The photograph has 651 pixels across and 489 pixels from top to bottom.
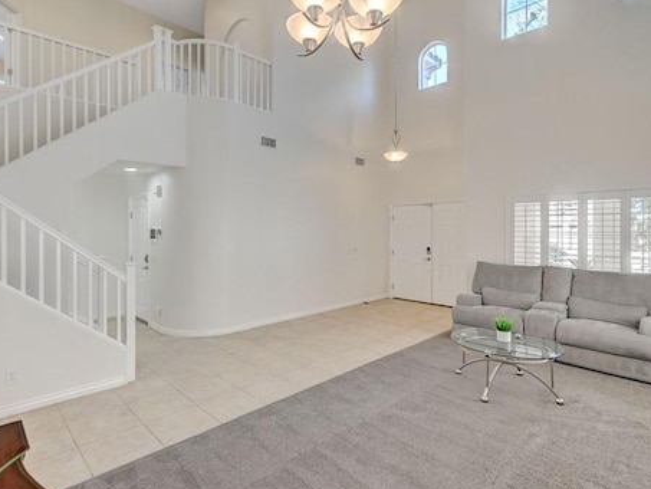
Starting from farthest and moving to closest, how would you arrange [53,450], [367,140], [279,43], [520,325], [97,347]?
[367,140]
[279,43]
[520,325]
[97,347]
[53,450]

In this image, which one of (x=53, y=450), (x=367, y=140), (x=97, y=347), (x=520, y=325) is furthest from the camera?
(x=367, y=140)

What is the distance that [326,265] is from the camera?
699cm

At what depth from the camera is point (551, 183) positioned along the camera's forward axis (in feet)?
17.5

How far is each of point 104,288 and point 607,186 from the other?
5895 millimetres

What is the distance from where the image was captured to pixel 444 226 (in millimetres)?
7611

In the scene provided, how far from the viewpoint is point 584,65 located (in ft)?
16.6

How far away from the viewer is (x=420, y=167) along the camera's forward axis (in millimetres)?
7846

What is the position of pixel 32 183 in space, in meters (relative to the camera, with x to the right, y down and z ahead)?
(-3.18, -0.66, 3.87)

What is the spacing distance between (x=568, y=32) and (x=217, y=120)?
15.8 feet

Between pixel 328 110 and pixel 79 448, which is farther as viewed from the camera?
pixel 328 110

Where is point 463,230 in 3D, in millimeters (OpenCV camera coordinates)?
(2583, -271, 7398)

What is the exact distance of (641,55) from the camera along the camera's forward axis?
467cm

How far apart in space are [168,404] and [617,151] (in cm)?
576

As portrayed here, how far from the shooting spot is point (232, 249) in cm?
547

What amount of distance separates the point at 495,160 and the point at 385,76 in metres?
3.46

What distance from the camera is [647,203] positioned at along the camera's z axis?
185 inches

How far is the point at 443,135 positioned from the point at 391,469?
6.46m

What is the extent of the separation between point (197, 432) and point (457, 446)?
6.15 ft

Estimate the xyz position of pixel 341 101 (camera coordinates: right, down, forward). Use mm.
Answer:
(271, -2708, 7143)

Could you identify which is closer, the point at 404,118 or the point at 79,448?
the point at 79,448

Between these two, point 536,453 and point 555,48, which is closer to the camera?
point 536,453

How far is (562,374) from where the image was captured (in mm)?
4110
